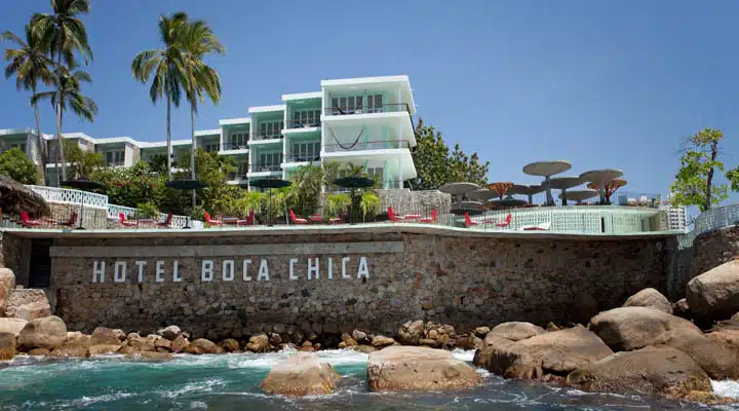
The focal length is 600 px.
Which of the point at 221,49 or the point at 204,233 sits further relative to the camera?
the point at 221,49

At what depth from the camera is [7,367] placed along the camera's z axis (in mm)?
16484

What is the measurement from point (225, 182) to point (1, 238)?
63.5 ft

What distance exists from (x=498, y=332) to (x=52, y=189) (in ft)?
62.7

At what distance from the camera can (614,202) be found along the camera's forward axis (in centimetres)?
3044

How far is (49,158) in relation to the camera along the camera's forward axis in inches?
2147

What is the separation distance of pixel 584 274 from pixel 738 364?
10.8 metres

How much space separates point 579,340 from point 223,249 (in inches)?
513

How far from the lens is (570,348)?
1410 centimetres

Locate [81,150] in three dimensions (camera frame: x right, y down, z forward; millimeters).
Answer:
(-21741, -4147, 45312)

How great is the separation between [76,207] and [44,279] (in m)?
3.60

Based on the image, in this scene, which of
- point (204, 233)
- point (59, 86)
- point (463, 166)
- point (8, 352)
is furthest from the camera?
point (463, 166)

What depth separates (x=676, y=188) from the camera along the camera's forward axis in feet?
82.6

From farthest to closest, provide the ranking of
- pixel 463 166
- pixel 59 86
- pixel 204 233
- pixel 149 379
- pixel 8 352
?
pixel 463 166 → pixel 59 86 → pixel 204 233 → pixel 8 352 → pixel 149 379

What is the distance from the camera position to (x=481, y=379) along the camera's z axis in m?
14.0

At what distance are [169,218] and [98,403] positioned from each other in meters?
11.3

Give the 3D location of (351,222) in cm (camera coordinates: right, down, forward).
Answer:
(-70, 66, 2331)

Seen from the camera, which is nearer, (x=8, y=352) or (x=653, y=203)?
(x=8, y=352)

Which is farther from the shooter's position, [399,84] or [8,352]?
[399,84]

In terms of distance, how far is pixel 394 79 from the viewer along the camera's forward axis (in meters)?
39.2

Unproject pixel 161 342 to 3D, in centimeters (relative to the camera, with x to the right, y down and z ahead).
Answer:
(-712, 470, 2056)

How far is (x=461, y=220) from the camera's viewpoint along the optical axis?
83.0ft

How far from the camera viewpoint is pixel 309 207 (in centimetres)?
2934
